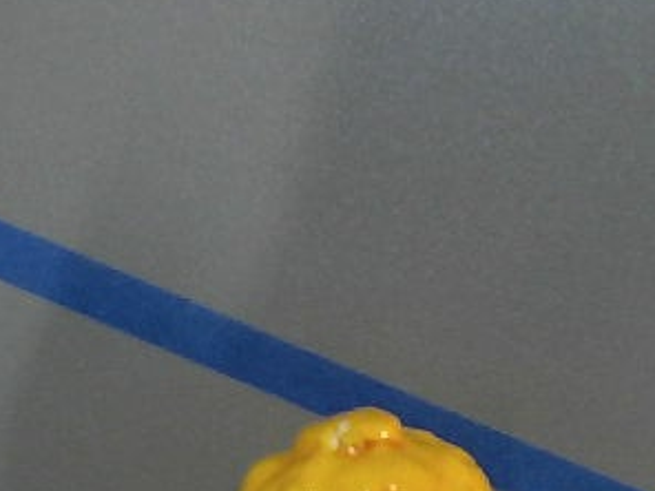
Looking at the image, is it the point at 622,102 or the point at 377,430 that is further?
the point at 622,102

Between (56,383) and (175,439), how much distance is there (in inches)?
0.93

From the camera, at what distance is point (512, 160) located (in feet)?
0.596

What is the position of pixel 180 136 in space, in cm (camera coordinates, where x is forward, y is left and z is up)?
(18.0, 2.6, 1.9)

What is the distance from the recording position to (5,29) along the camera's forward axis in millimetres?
180

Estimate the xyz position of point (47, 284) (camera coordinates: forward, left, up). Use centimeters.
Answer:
(18.0, 5.0, -0.7)

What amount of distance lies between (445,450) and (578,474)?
3.8 centimetres

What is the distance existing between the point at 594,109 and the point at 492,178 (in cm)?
2.1

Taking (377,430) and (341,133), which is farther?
(341,133)

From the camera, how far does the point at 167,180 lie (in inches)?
7.11

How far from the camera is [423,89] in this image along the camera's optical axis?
0.181 metres

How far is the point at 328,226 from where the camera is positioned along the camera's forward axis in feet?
0.594

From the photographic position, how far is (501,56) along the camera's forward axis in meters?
0.182

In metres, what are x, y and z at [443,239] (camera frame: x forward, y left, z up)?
(0.181, -0.021, 0.001)

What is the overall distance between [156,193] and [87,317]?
0.083 ft

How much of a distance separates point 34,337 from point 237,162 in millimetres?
48

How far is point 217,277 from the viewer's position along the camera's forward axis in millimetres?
181

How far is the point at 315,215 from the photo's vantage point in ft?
0.594

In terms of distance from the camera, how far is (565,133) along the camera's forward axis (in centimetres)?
18.2

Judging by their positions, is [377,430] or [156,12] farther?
[156,12]

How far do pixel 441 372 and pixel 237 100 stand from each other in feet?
0.197
